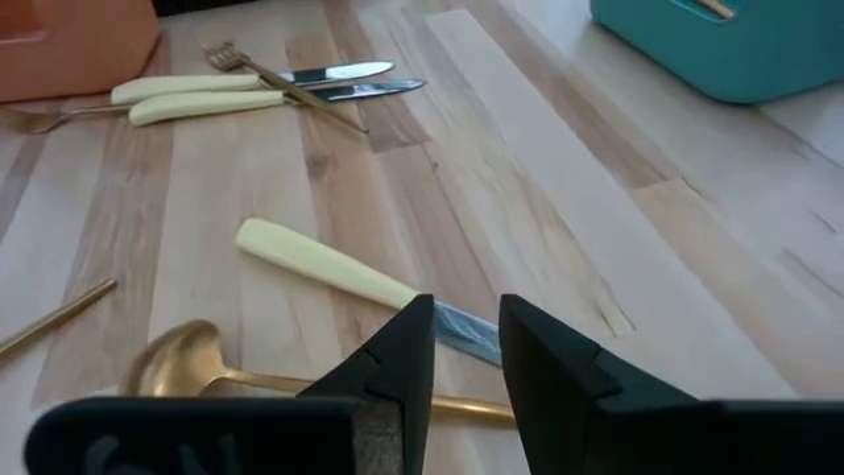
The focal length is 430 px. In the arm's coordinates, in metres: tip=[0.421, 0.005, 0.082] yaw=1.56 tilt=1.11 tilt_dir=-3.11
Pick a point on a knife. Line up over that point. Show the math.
Knife: at (335, 269)
Going straight down, the gripper lands at: (473, 426)
Gap right in the image ≈ -0.063 m
Gap up in the image ≈ 0.070 m
Image right, in the arm's axes = (cos(yaw), sin(yaw)) = (cos(1.56), sin(1.56)) = (0.011, 1.000)
Image up, in the arm's axes = (-sin(yaw), cos(yaw)) = (-1.000, 0.011)
Move = gap right × image right + gap up × image up = -0.063 × (0.011, 1.000) + 0.070 × (-1.000, 0.011) = (-0.071, -0.062) m
Goal = tip + move = (0.421, 0.005) + (-0.071, -0.062) = (0.350, -0.057) m
Length of the move = √((-0.071)² + (-0.062)²) = 0.094 m
Lined up before the move (within 0.02 m)? 0.094 ≥ 0.02, so no
